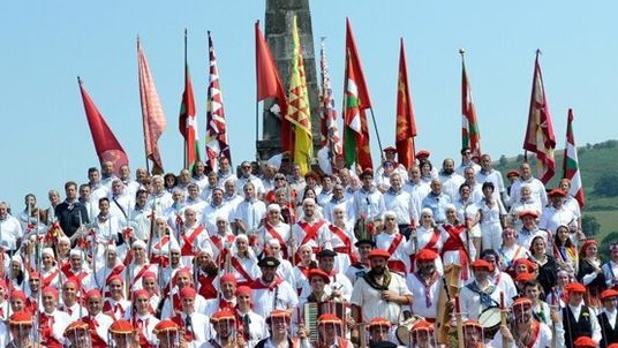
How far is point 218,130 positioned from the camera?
2546 cm

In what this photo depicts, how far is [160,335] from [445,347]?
2956 millimetres

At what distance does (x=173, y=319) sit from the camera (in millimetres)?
14737

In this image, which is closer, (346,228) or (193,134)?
(346,228)

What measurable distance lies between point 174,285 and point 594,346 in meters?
4.85

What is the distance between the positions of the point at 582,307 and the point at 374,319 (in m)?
2.36

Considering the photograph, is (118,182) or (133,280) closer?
(133,280)

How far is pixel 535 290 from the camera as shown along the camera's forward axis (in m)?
15.9

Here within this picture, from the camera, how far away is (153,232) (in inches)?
788

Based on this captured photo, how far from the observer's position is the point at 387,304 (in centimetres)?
1681

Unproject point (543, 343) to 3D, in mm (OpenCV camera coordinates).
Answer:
(2488, 1805, 14843)

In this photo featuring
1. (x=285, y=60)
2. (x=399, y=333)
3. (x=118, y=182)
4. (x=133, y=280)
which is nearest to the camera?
(x=399, y=333)

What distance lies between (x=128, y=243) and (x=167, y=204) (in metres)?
2.20

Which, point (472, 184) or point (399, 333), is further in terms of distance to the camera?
point (472, 184)

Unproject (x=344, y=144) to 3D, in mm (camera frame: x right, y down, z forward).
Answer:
(630, -527, 25111)

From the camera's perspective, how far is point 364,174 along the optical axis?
21.4 meters

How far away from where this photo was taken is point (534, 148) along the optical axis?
2330 centimetres

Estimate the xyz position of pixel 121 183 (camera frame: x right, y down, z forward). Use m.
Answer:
(-3.07, 0.16, 22.81)

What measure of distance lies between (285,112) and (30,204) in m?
5.28

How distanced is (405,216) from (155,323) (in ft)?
23.4

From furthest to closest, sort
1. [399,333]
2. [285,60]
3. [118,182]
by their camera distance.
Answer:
[285,60] > [118,182] > [399,333]

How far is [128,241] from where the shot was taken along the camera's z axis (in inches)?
782

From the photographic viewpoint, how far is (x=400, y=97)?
82.8ft
